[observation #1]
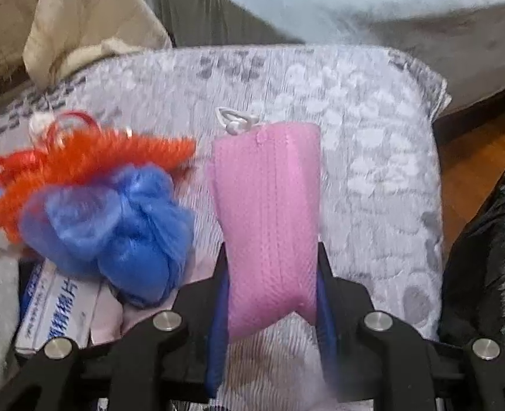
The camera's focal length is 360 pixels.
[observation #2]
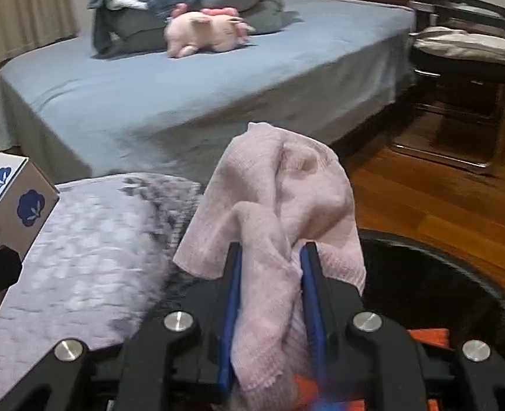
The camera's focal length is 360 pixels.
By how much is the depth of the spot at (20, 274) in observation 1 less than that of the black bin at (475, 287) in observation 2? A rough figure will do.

0.06 metres

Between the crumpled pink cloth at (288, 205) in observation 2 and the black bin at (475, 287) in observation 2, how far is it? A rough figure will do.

0.25 metres

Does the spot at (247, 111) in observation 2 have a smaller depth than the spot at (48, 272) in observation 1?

No

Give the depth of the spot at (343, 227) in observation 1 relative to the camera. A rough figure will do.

0.23 metres

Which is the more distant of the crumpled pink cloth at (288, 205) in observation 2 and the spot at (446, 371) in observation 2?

The crumpled pink cloth at (288, 205) in observation 2

